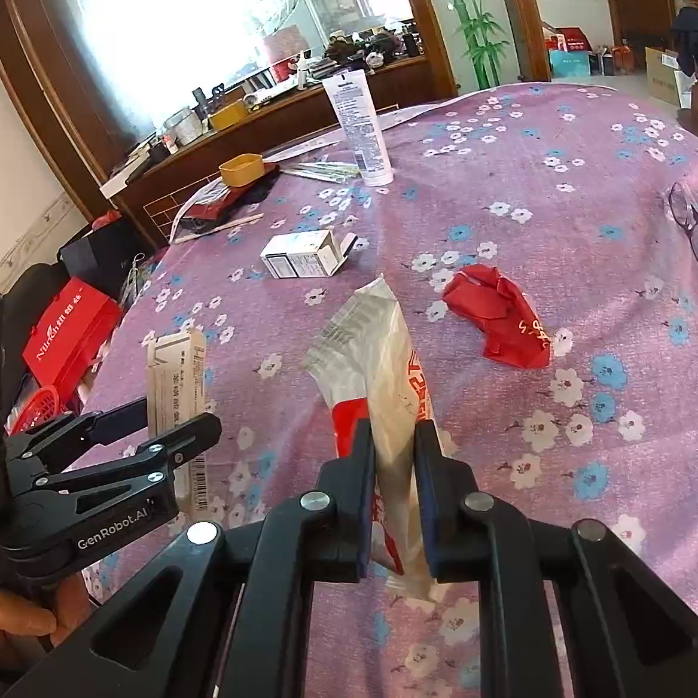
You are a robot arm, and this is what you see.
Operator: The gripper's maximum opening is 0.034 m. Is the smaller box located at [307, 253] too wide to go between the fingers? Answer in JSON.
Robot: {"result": true}
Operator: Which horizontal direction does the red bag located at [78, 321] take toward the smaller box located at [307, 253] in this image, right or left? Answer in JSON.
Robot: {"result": "right"}
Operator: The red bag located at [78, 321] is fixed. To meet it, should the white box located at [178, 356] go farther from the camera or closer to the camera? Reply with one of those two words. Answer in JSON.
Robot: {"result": "farther"}
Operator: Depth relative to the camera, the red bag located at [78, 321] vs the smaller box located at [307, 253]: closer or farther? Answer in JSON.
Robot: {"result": "farther"}
